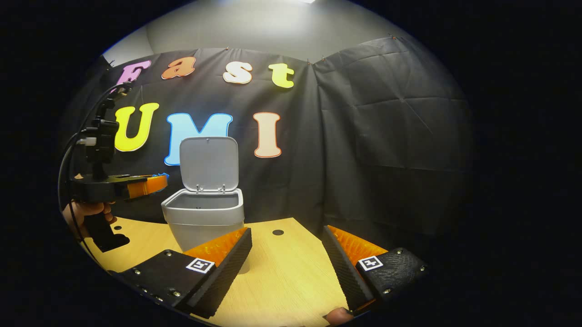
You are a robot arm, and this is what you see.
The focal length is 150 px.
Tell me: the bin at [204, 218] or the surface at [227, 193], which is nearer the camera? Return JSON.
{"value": "bin at [204, 218]"}
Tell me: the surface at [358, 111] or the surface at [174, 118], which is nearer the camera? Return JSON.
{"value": "surface at [174, 118]"}
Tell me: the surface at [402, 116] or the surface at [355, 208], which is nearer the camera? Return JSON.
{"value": "surface at [402, 116]"}
